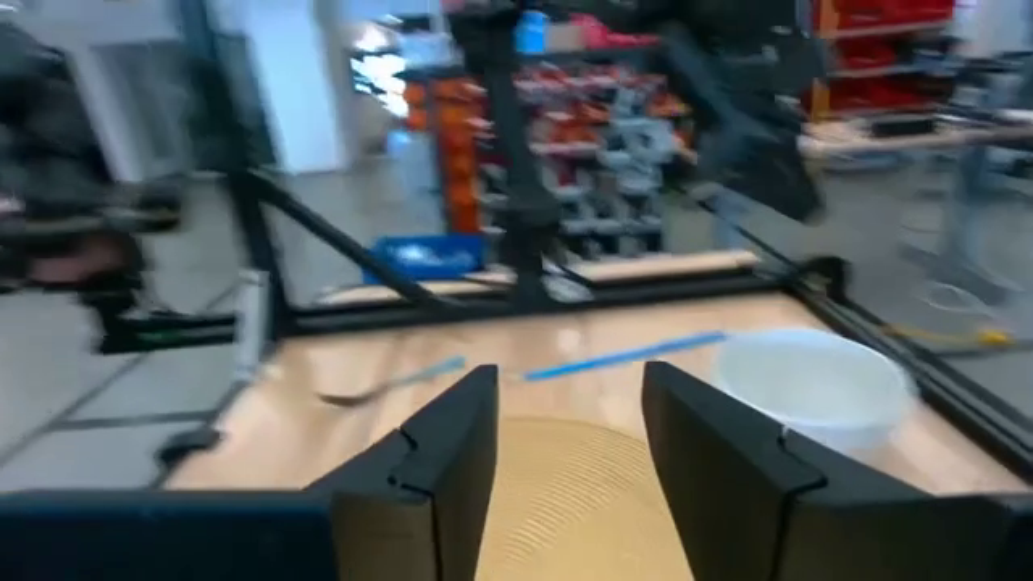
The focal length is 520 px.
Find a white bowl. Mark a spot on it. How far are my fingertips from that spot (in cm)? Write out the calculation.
Where the fingertips would meet: pixel (569, 380), depth ≈ 10.9 cm
White bowl: pixel (830, 388), depth ≈ 48.8 cm
Ahead = object depth - fingertip depth = 48.8 - 10.9 = 37.9 cm
Right of the fingertips ≈ 28.4 cm
Down from the fingertips ≈ 7.3 cm
Distance = √(ahead² + right² + down²) = √(37.9² + 28.4² + 7.3²) = 47.9 cm
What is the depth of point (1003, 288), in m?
2.369
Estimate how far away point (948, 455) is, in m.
0.423
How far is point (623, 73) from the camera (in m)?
2.086
